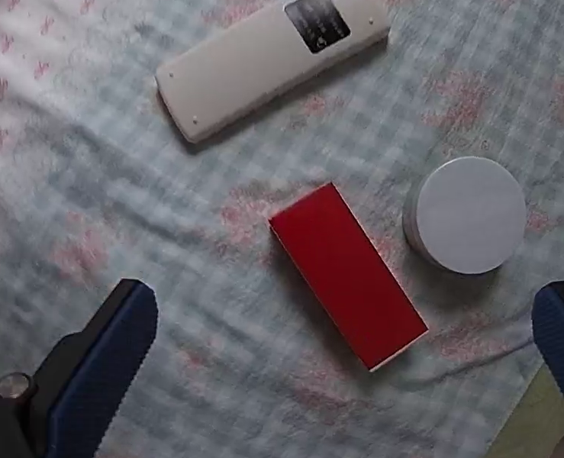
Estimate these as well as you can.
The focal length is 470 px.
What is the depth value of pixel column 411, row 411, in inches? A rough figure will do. About 11 inches
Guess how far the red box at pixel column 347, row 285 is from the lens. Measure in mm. About 253 millimeters
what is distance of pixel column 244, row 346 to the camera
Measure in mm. About 289 millimeters
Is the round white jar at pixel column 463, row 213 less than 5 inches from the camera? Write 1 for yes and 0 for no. 0
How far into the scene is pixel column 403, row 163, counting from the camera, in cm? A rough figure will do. About 29 centimeters
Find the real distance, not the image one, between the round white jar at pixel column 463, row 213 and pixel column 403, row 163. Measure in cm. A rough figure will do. About 5 centimeters
